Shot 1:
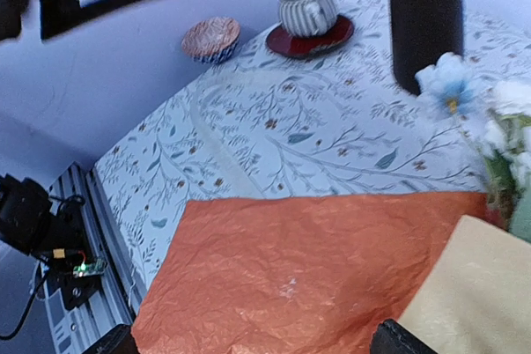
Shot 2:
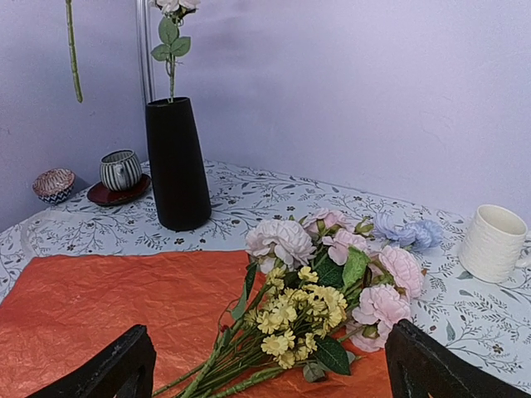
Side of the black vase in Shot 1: right.
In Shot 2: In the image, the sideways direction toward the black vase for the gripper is left.
